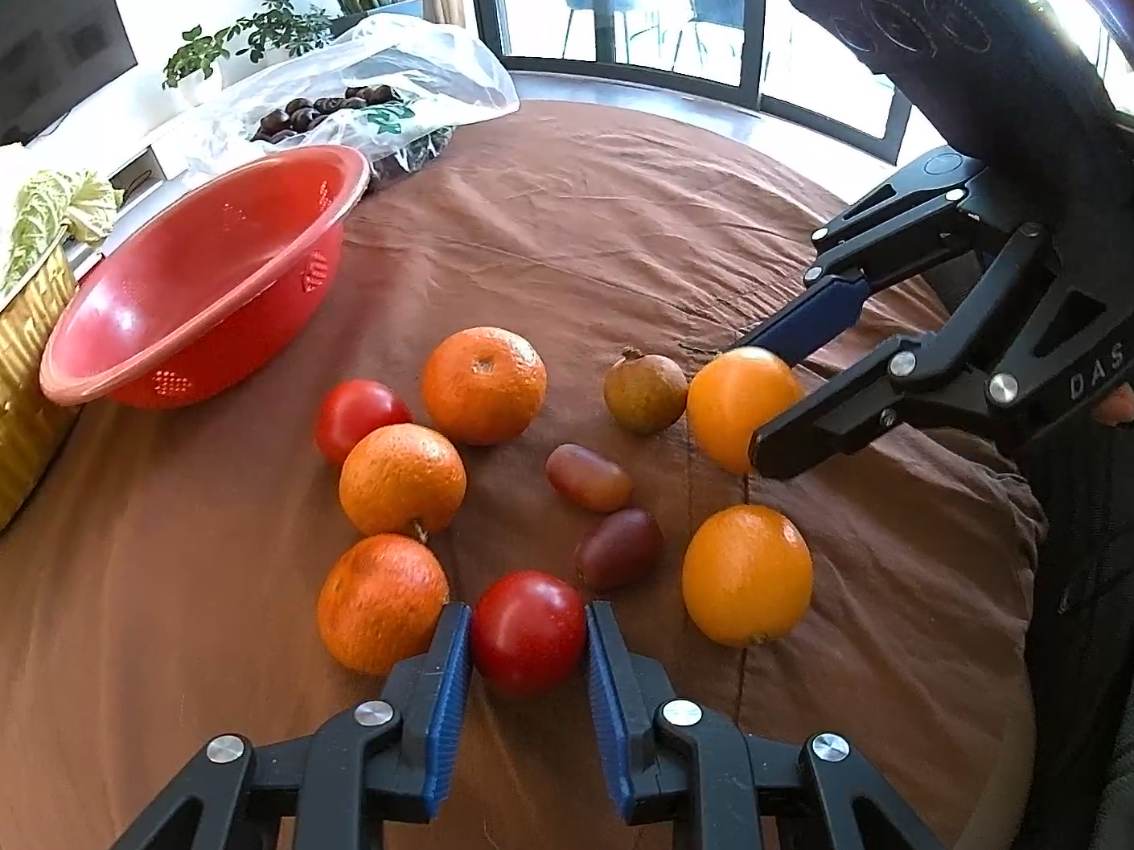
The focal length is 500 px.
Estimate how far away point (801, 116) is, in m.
1.364
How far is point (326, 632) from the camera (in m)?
0.116
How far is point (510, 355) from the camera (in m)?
0.148
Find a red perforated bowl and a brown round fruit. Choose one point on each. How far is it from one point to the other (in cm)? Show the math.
Red perforated bowl: at (220, 356), depth ≈ 16.6 cm
Brown round fruit: at (644, 394), depth ≈ 14.7 cm
Offset in the image plane ≈ 16.0 cm
Depth offset = 16.6 - 14.7 = 1.9 cm
Total distance = √(offset in the image plane² + depth offset²) = √(16.0² + 1.9²) = 16.1 cm
